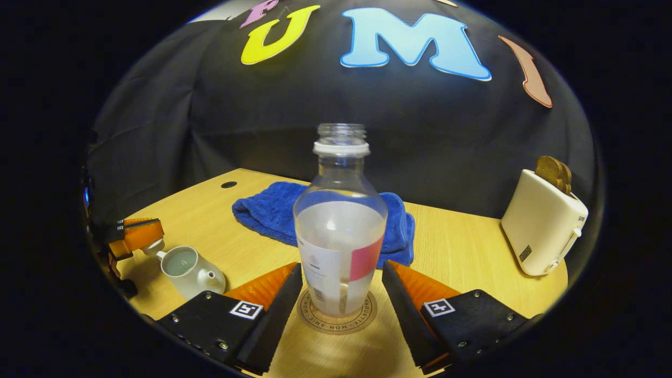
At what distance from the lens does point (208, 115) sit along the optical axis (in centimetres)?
53.8

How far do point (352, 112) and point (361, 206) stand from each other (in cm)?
34.0

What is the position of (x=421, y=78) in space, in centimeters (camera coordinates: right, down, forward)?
(17.6, -26.3, 26.1)

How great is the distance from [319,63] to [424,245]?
49.6 cm

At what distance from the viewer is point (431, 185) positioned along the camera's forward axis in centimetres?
35.1

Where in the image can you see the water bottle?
(340, 231)

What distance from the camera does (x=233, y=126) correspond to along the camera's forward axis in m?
0.534

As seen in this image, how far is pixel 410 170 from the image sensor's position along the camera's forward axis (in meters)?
0.359

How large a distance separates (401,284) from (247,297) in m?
0.100

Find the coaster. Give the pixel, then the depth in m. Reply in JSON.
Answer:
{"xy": [337, 316], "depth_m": 0.122}

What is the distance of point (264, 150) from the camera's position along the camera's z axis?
507 millimetres

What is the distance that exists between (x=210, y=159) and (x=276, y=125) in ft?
1.398

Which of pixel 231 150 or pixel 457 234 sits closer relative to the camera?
pixel 457 234

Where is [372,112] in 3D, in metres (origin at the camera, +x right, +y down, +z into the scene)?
(0.077, -0.188, 0.336)

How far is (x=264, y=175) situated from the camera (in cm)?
53.5

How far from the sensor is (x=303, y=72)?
0.345 m

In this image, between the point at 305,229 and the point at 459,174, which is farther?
the point at 459,174

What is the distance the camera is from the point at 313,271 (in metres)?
0.093

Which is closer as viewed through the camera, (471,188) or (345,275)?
(345,275)
